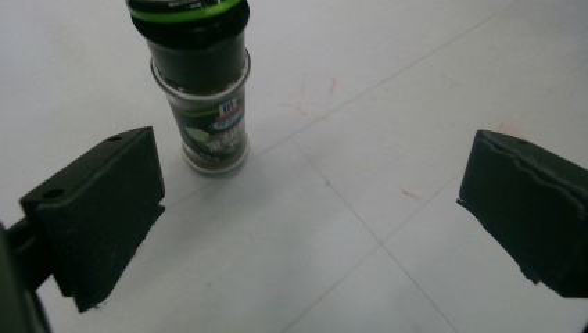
Not the pixel distance, the real one: how far is the spot at pixel (502, 271) from the spot at pixel (176, 114)? I need it in meters. Answer: 0.210 metres
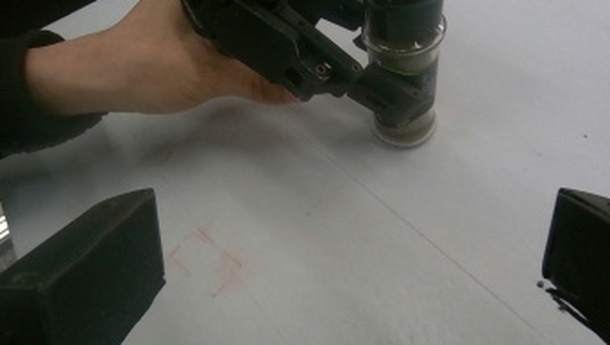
Not the pixel distance, the real one: how far is the spot at pixel (537, 67) from the spot at pixel (512, 83)? I need it in meters. Answer: 0.024 metres
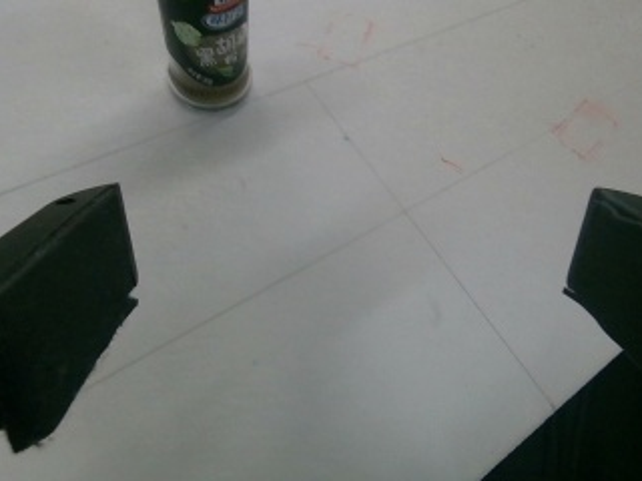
Not the pixel distance, the real one: how far is the spot at pixel (478, 457) from the spot at pixel (137, 429)? I need it in meters. Answer: 0.129 metres
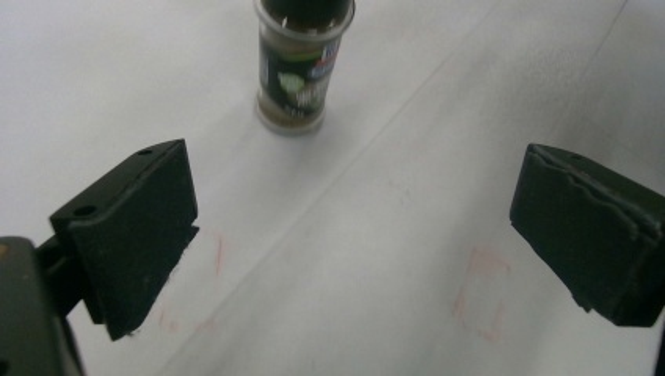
Not the pixel distance, the real one: how far is the spot at pixel (173, 314) from the spot at pixel (82, 86)? I need it in meters. Answer: 0.138 metres
